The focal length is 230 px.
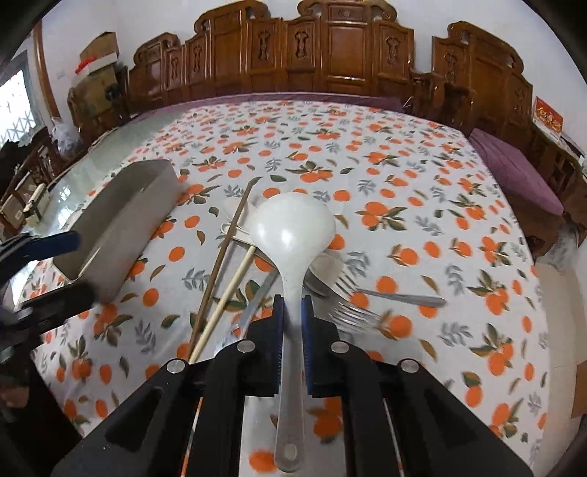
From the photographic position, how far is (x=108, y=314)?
0.183m

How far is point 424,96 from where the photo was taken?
0.566m

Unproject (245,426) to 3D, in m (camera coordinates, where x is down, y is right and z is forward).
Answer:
(0.131, -0.034, 0.125)

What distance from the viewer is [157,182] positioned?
238 mm

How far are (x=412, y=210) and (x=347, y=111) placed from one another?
1.200 feet

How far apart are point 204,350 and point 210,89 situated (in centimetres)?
152.7

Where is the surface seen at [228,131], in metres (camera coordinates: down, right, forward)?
(-0.248, -0.137, 0.427)

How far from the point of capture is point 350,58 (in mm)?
827

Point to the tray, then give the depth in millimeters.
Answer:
(121, 220), 194 millimeters

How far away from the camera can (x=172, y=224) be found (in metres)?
0.260

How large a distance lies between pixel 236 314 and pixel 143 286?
116 mm

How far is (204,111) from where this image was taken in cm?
57.0

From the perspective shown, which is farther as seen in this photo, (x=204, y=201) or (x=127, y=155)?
(x=127, y=155)

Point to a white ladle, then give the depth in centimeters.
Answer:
(294, 231), 12.9 centimeters

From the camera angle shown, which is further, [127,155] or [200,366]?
[127,155]

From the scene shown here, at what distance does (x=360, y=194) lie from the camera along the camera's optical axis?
0.268m

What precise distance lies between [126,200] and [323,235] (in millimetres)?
348

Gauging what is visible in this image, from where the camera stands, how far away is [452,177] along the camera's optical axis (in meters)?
0.294

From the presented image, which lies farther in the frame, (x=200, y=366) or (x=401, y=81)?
(x=401, y=81)
